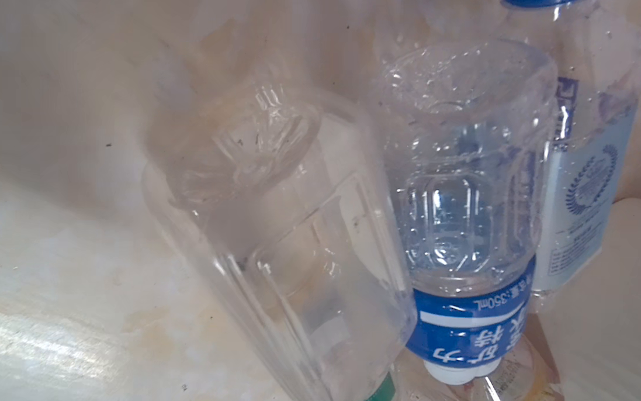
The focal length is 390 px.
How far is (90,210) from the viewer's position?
116 millimetres

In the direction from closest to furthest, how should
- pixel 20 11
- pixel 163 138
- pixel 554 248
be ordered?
pixel 20 11
pixel 163 138
pixel 554 248

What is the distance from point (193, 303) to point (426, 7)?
0.480 feet

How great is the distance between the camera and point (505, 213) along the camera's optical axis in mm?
147

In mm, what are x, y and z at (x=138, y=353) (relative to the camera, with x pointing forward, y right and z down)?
(146, -73, 57)

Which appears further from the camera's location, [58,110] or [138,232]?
[138,232]

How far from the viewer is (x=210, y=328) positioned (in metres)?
0.162

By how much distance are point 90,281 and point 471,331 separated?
14.8 centimetres

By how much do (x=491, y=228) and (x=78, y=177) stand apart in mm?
139

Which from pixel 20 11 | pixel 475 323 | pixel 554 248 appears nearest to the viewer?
pixel 20 11

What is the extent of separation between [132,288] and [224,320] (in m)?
0.045

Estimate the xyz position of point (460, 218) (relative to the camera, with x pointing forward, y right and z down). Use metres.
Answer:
(0.142, 0.047, 0.006)

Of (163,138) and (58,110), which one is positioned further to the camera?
(163,138)

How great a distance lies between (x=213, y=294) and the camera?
15.7 cm

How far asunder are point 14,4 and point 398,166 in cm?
11.3

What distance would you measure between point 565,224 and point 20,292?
0.215 m

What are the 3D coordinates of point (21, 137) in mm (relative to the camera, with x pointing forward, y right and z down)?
(99, -83, -16)

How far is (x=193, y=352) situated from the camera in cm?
16.2

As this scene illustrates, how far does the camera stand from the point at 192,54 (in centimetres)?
11.9

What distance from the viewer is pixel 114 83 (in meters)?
0.109

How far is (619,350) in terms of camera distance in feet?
0.972

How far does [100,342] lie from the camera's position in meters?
0.135

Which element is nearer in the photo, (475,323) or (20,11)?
(20,11)
